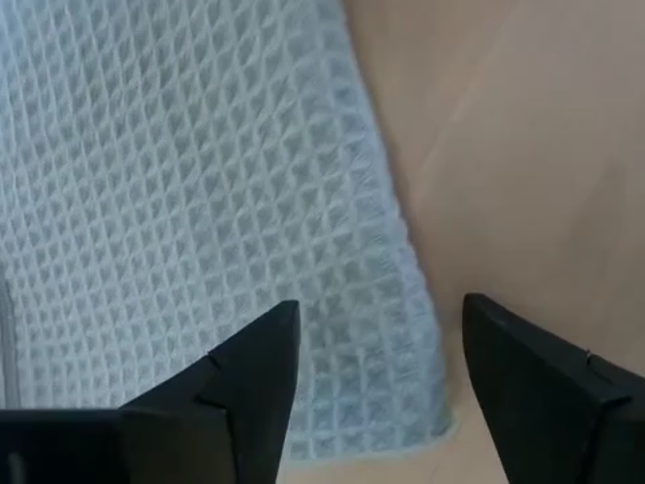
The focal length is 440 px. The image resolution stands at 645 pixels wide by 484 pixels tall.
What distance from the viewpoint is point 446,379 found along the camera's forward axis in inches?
3.88

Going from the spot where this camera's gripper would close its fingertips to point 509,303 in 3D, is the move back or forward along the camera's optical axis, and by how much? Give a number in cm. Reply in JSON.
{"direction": "back", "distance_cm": 2.0}

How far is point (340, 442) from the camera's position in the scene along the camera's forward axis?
0.112 m

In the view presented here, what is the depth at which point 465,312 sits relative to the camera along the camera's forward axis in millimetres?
92

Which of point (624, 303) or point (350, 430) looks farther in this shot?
point (350, 430)

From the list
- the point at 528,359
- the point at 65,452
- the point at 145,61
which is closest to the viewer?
the point at 65,452

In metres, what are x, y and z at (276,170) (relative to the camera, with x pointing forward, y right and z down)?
(0.115, -0.012, -0.019)

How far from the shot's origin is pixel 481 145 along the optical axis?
0.088 metres

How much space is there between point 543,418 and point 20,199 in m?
0.182

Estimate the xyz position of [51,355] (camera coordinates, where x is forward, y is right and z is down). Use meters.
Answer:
(0.167, -0.103, 0.043)

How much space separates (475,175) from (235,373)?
6.0 cm

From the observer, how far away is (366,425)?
0.357ft

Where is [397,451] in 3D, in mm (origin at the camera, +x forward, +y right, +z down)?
(106, 19, 52)

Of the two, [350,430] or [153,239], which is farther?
[153,239]

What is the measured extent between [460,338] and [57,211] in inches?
5.62

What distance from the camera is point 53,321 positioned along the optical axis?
0.165 meters

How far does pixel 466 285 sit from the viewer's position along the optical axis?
9.2 cm

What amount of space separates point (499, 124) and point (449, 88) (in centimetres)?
1.3

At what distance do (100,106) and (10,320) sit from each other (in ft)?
0.312

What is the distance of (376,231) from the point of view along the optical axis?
10.0 cm

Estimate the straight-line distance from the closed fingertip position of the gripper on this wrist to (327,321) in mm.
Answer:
13

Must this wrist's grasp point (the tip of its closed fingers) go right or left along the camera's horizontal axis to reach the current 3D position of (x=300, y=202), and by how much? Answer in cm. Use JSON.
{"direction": "left", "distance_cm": 1.9}

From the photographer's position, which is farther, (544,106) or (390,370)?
(390,370)

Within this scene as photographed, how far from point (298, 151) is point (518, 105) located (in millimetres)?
52

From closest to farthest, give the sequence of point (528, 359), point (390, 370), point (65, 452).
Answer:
point (65, 452), point (528, 359), point (390, 370)

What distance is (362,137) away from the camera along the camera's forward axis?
0.102m

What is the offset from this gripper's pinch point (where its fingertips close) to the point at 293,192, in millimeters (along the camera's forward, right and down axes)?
(4, -21, -33)
